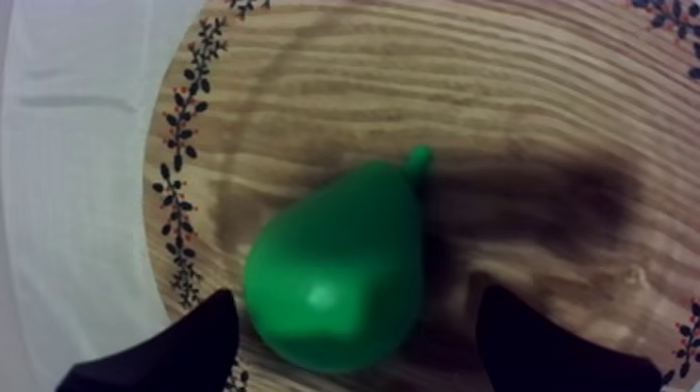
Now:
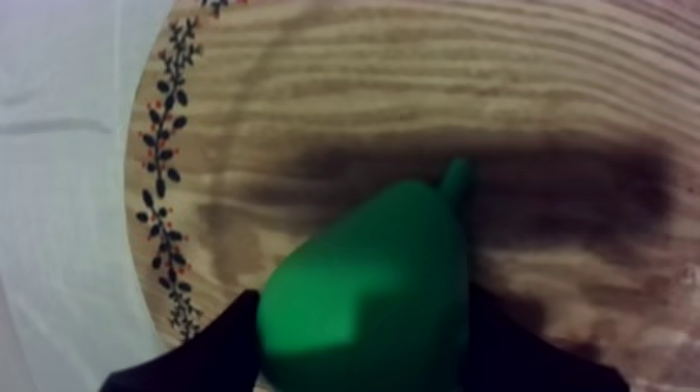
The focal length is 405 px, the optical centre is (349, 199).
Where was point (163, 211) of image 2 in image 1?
[177, 183]
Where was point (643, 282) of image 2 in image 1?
[591, 277]
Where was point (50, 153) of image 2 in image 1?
[73, 125]
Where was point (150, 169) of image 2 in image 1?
[170, 145]
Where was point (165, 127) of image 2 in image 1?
[187, 110]
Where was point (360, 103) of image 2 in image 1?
[356, 104]
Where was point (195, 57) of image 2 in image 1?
[220, 52]
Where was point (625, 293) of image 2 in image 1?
[574, 285]
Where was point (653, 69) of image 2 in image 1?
[608, 92]
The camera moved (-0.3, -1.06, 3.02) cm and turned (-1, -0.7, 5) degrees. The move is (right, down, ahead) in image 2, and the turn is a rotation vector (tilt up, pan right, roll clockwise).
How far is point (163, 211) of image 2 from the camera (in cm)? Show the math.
In image 1: (177, 183)
Lens distortion: too large to triangulate
Depth ≈ 18.9 cm
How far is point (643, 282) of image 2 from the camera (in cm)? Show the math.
In image 1: (591, 277)
Lens distortion: too large to triangulate
Depth ≈ 13.1 cm
